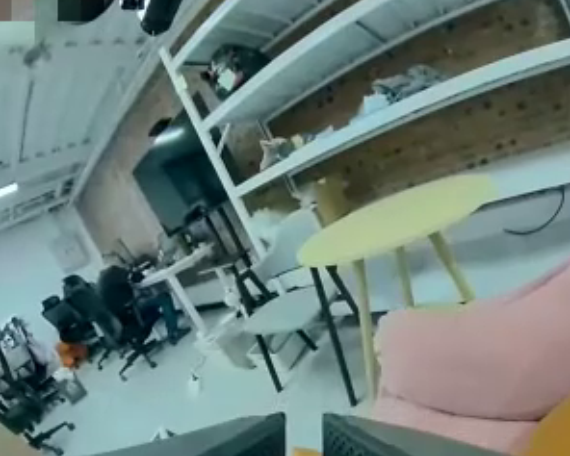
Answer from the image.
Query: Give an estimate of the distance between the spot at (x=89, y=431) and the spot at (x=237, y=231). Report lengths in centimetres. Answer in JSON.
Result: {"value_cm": 222.2}
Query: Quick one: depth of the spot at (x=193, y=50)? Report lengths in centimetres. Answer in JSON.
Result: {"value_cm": 153.7}
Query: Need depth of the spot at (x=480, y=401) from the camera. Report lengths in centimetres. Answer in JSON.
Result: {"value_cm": 34.5}
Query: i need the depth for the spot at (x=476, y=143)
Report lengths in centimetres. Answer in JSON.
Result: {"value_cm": 144.9}
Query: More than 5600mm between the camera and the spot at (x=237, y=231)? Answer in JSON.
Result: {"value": false}
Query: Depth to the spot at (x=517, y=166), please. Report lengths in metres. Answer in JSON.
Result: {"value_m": 1.133}
